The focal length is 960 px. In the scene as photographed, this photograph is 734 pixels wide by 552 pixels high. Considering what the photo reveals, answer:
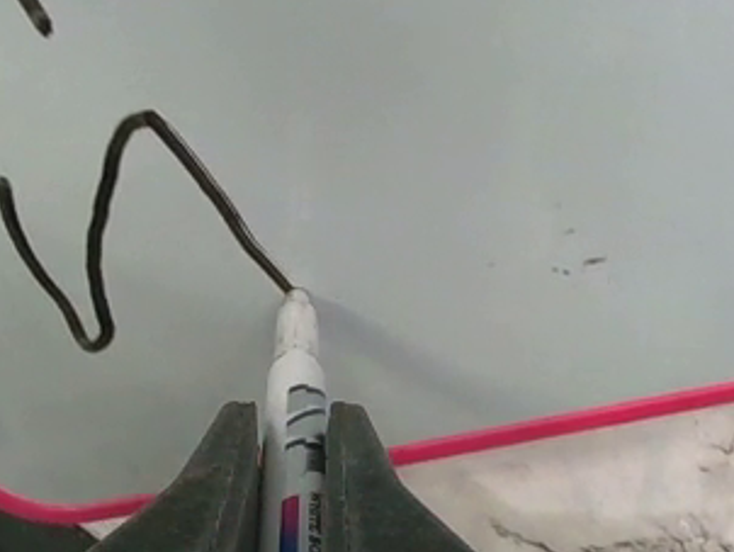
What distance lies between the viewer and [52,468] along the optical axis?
0.22 metres

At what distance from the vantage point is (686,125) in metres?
0.17

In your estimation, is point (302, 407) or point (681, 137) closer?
point (302, 407)

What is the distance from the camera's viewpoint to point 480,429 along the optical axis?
0.21 metres

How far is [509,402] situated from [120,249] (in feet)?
0.29

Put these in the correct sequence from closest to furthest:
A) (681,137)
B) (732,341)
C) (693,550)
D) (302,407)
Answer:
(302,407) < (681,137) < (732,341) < (693,550)

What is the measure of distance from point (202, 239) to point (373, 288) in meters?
0.04

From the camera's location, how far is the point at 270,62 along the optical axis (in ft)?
0.53

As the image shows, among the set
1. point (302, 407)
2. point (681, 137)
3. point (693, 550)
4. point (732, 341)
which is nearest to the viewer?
point (302, 407)

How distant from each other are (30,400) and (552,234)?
116mm

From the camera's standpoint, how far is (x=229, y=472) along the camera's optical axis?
4.37 inches

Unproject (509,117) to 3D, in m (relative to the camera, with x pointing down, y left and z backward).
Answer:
(-0.027, -0.025, -0.168)

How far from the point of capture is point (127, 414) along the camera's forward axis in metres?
0.21

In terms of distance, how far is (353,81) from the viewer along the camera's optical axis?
0.16 metres

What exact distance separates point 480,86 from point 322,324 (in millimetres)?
59

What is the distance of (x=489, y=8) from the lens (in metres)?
0.16

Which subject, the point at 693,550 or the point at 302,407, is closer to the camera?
the point at 302,407

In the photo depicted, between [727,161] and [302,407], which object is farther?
[727,161]

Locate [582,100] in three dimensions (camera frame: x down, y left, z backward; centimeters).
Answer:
(-3.0, -3.7, -16.6)

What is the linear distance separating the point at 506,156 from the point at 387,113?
0.076 feet

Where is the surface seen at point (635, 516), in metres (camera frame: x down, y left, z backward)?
(0.058, -0.064, -0.228)

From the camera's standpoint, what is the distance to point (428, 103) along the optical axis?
0.17 m
